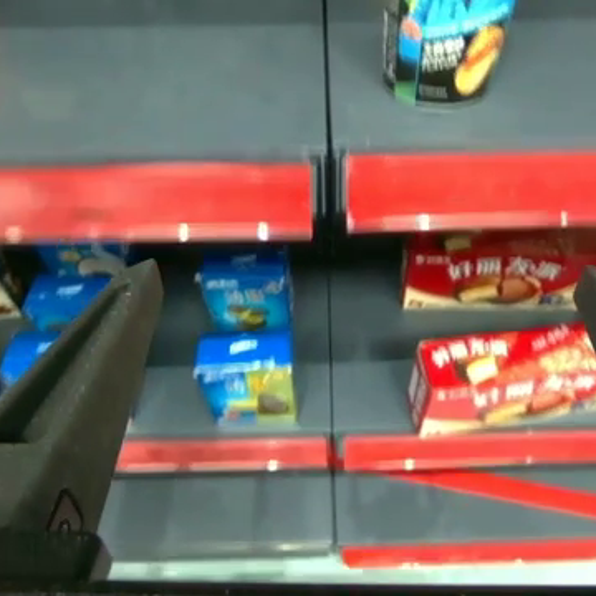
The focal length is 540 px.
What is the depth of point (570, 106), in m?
0.32
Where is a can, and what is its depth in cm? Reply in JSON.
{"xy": [444, 33], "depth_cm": 28.7}
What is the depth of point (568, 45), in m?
0.37
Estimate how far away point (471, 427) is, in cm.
64.5
